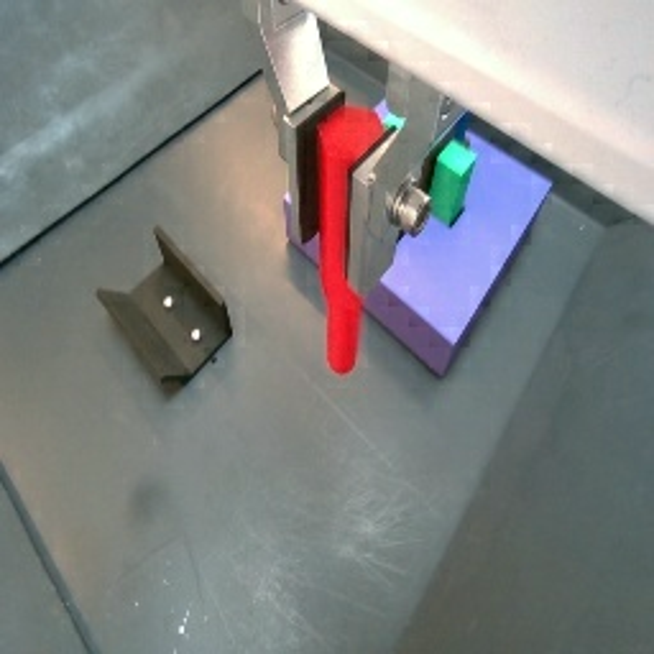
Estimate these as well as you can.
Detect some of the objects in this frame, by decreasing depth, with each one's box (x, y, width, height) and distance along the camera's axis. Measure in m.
black metal bracket: [97, 227, 135, 159], 0.451 m
purple block: [365, 133, 187, 243], 0.413 m
green block: [429, 141, 49, 86], 0.409 m

